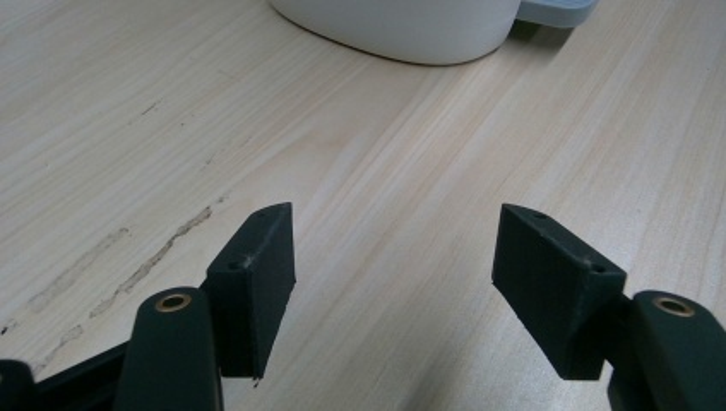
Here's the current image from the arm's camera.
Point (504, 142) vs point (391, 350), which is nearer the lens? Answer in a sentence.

That's point (391, 350).

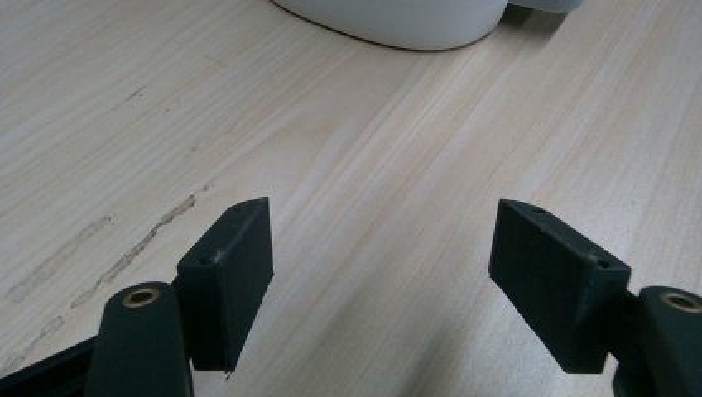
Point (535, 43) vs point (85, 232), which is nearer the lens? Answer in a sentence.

That's point (85, 232).

